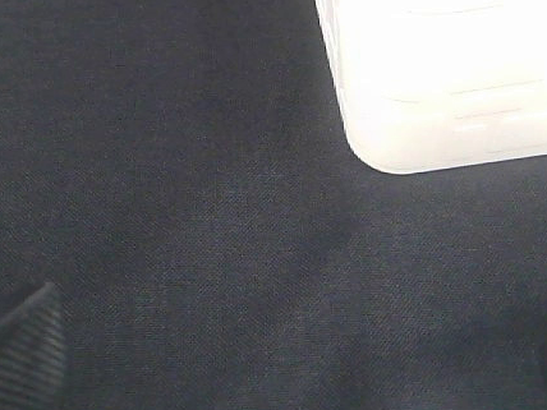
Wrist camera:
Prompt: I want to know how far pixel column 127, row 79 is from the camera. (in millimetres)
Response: 437

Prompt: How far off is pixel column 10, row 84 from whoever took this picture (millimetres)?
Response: 440

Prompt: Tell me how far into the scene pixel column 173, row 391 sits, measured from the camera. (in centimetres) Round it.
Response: 33

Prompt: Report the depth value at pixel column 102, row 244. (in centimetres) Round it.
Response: 37

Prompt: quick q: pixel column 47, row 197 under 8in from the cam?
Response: No

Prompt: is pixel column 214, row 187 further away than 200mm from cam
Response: Yes

